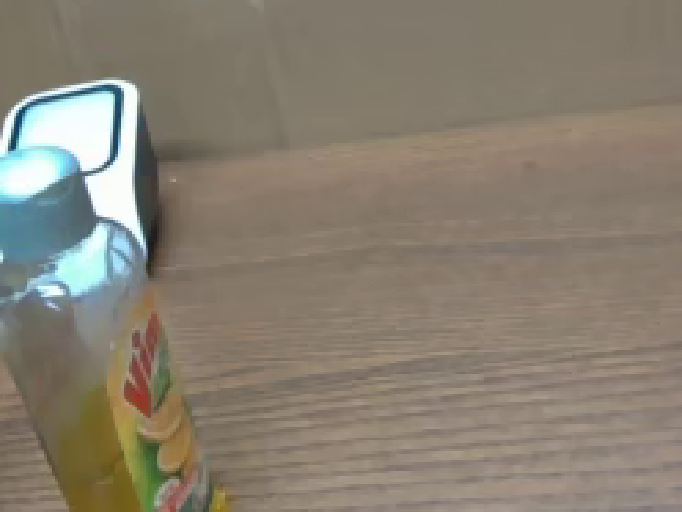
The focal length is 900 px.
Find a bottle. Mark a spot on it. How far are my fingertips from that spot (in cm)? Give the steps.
Where the fingertips would meet: pixel (298, 511), depth ~ 9.5 cm
Bottle: pixel (78, 320), depth ~ 26.2 cm
Forward = object depth - fingertip depth = 26.2 - 9.5 = 16.7 cm
Right of the fingertips ~ -6.5 cm
Down from the fingertips ~ 0.5 cm
Distance = sqrt(forward**2 + right**2 + down**2) = sqrt(16.7**2 + (-6.5)**2 + 0.5**2) = 17.9 cm
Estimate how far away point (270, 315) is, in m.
0.463
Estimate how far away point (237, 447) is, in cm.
37.9
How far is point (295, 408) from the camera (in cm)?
39.4
